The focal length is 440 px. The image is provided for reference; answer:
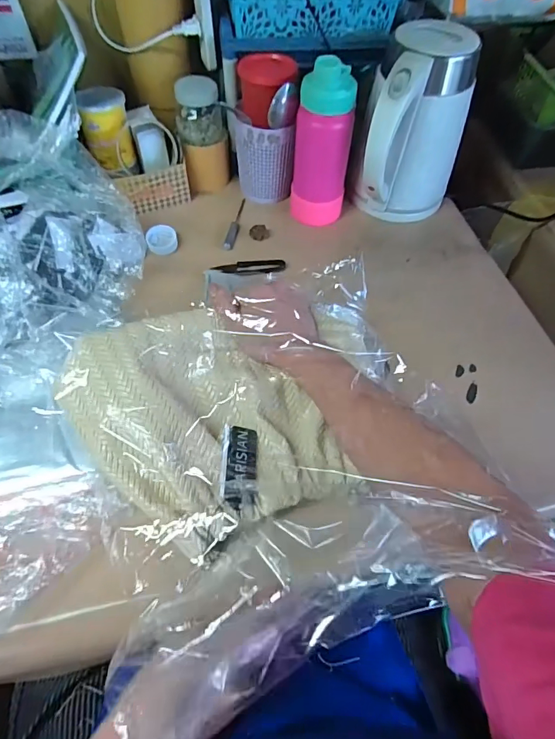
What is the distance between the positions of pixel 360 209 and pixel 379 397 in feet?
1.34

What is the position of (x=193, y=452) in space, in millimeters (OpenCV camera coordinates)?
(-74, 74, 385)

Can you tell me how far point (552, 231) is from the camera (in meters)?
0.71

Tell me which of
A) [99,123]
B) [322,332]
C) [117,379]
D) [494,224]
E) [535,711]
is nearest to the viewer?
[535,711]

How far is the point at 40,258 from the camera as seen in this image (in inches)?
20.43

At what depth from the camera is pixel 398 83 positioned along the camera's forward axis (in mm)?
490

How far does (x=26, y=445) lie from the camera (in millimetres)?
433

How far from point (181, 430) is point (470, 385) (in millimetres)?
333

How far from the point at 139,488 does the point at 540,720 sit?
0.30m

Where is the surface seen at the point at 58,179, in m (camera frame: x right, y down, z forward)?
(-0.274, -0.238, 0.546)

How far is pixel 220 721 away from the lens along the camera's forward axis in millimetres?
300

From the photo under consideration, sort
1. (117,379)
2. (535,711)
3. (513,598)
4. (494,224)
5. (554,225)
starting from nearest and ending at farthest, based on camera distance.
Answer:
(535,711) < (513,598) < (117,379) < (554,225) < (494,224)

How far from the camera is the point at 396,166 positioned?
602 millimetres

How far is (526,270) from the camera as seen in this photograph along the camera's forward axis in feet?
2.50

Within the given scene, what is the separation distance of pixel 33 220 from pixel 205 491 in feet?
1.36

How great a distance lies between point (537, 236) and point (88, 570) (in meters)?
0.81

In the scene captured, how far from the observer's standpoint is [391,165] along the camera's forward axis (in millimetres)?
597

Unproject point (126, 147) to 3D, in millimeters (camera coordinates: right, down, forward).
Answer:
(-225, -332, 651)

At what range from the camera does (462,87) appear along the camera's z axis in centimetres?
54.7

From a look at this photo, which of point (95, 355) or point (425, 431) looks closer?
point (425, 431)

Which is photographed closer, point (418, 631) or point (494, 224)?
point (418, 631)

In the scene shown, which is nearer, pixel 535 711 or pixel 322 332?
pixel 535 711

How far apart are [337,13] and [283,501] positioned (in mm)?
627
